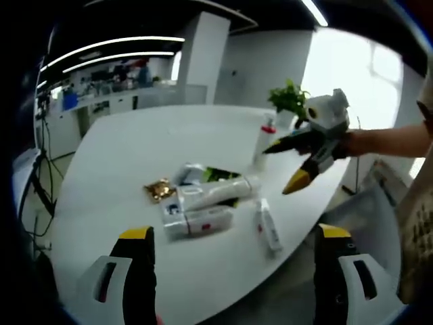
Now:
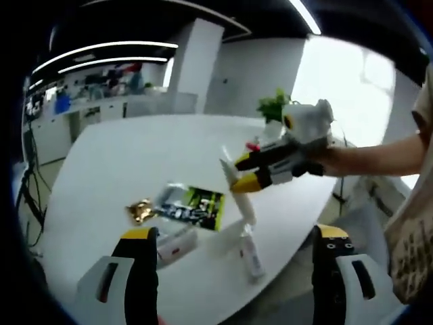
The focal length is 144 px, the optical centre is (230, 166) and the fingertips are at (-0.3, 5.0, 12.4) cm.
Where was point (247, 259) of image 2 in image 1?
[265, 232]
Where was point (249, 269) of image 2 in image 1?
[267, 242]
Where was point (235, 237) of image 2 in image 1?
[253, 212]
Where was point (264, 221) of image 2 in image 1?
[279, 198]
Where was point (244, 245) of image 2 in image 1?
[262, 219]
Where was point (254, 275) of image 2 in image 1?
[272, 248]
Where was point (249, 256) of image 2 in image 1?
[267, 229]
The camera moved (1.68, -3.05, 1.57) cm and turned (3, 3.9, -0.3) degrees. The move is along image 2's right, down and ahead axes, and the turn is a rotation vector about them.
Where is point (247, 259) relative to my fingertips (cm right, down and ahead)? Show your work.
In image 1: (265, 232)
Lens distortion: too large to triangulate
Depth: about 20.6 cm
Right of the camera: about 2.9 cm
Down from the camera: about 15.7 cm
Offset = (right, down, depth) - fingertips = (2.9, 15.7, 20.6) - (-0.3, 5.0, 12.4) = (3.2, 10.7, 8.2) cm
Is that point where the fingertips would close? no
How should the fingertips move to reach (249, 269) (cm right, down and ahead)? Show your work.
In image 1: (267, 242)
Lens distortion: too large to triangulate
Depth: about 20.8 cm
Right of the camera: about 3.4 cm
Down from the camera: about 18.5 cm
Offset = (right, down, depth) - fingertips = (3.4, 18.5, 20.8) - (-0.3, 5.0, 12.4) = (3.7, 13.5, 8.4) cm
Is that point where the fingertips would close? no
